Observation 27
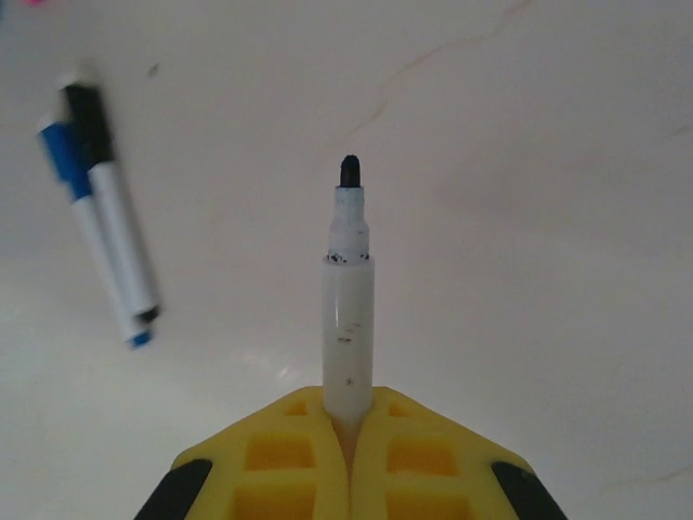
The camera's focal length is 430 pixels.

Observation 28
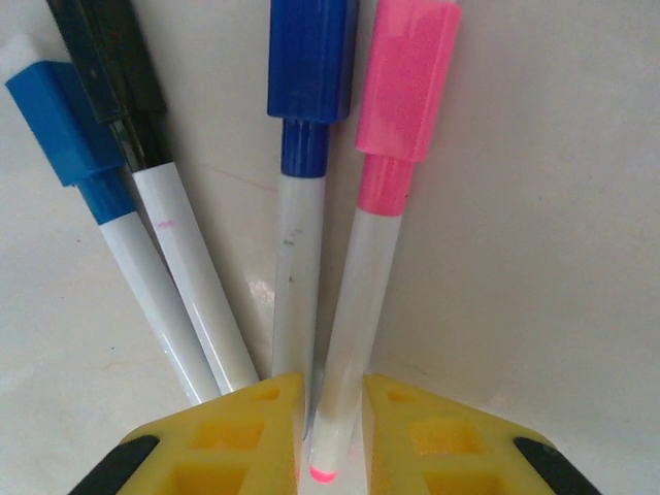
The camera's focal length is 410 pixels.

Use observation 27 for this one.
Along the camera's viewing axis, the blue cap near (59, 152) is 19 centimetres out.
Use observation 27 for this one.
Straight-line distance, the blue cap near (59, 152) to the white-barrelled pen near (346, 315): 18 centimetres.
